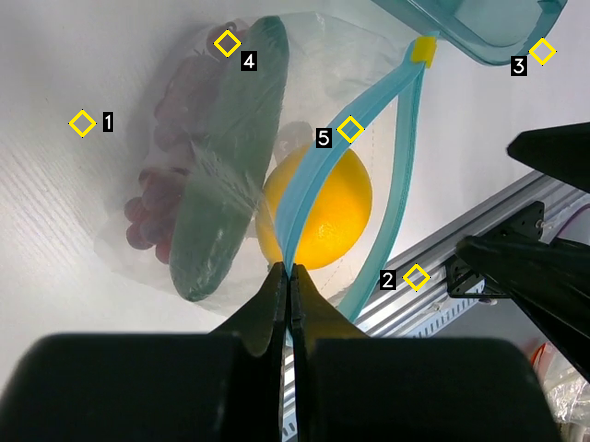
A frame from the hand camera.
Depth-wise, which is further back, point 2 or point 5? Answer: point 2
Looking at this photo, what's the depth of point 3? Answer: roughly 441 millimetres
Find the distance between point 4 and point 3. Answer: roughly 402 millimetres
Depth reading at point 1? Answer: roughly 251 millimetres
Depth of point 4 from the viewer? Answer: roughly 275 millimetres
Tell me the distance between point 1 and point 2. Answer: roughly 410 millimetres
